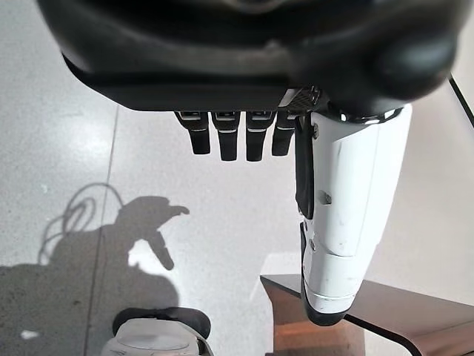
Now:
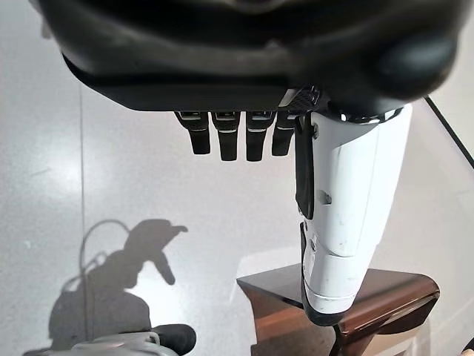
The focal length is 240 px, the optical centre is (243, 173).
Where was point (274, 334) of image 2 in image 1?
[293, 346]
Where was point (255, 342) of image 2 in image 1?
[271, 350]
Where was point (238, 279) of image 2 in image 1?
[262, 276]
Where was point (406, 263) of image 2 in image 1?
[440, 297]
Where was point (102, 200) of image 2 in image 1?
[132, 158]
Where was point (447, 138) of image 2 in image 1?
out of view
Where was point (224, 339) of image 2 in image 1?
[238, 340]
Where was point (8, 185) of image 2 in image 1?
[35, 120]
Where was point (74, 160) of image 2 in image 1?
[110, 109]
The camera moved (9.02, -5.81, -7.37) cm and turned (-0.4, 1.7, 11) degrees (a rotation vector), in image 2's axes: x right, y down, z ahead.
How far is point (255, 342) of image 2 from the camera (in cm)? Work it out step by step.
In image 1: (271, 350)
Lens distortion: small
With the camera's turn undone = (271, 350) rotated by (0.4, -1.7, -11) degrees = (296, 339)
Disparity in x = 296 − 255 = 41 px
Pixels from centre = 296 − 243 = 53 px
Depth = (focal length × move right − pixels from centre × move ahead) / disparity = (240 × 9.02 − 53 × (-7.37)) / 41 = (2164.8 − (-390.61)) / 41 = 2555.41 / 41 = 62.3 cm
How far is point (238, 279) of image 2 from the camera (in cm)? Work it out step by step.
In image 1: (262, 276)
Lens distortion: small
With the camera's turn undone = (262, 276) rotated by (0.4, -1.7, -11) degrees = (274, 269)
Disparity in x = 274 − 238 = 36 px
Pixels from centre = 274 − 243 = 31 px
Depth = (focal length × move right − pixels from centre × move ahead) / disparity = (240 × 9.02 − 31 × (-7.37)) / 36 = (2164.8 − (-228.47)) / 36 = 2393.27 / 36 = 66.5 cm
